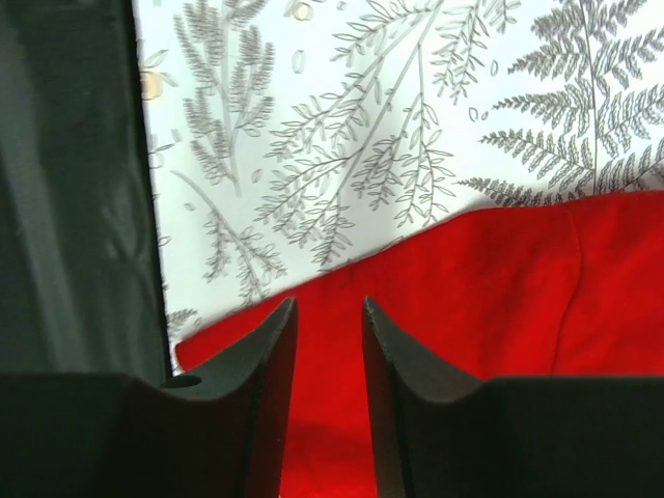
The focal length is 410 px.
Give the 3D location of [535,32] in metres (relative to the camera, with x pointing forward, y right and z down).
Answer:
(0.141, 0.071, -0.077)

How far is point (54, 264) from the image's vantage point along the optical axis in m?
0.195

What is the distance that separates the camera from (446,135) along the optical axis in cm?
15.6

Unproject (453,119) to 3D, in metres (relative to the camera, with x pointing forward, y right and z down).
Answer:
(0.154, 0.046, -0.051)

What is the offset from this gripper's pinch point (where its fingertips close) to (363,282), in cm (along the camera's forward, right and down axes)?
(3.2, 1.5, -0.6)

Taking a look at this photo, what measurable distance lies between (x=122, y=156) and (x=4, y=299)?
106 millimetres

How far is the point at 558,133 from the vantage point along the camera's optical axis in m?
0.152

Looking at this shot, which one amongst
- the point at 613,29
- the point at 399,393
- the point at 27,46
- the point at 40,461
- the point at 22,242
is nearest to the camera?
the point at 40,461

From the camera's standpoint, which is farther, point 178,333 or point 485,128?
point 178,333

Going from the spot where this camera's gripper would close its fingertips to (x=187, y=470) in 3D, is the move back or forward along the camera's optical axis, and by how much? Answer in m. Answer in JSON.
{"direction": "back", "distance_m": 0.101}

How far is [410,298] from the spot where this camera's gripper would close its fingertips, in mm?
48

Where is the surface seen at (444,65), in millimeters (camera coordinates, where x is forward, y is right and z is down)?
(147, 41, -68)

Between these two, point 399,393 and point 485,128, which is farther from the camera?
point 485,128

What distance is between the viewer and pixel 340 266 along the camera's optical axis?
0.592 ft

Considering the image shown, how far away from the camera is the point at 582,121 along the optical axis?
0.491 ft

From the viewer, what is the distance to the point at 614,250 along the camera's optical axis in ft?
0.533

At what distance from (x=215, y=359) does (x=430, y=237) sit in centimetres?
11.0

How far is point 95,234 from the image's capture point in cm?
18.7

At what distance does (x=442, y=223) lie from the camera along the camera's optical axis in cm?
16.9

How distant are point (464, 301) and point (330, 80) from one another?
108 millimetres

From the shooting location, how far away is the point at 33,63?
0.529ft

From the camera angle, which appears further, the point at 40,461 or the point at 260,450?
the point at 260,450

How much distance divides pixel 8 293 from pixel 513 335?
0.246 m

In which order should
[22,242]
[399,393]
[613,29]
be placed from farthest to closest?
[22,242] → [613,29] → [399,393]

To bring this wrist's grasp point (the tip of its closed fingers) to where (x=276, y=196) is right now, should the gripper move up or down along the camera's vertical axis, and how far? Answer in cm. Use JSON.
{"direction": "up", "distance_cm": 4.3}

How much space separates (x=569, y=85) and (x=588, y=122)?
16 mm

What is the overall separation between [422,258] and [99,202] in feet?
0.476
